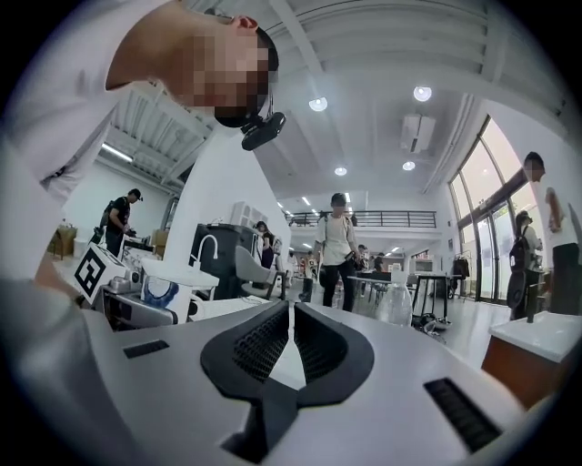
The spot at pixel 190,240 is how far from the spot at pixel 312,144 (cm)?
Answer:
569.3 centimeters
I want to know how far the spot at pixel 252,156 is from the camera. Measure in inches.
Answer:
126.2 inches
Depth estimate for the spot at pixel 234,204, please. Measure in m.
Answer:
2.846 meters
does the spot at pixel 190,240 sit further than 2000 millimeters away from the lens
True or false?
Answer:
false
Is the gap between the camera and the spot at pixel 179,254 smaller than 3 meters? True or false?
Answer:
true
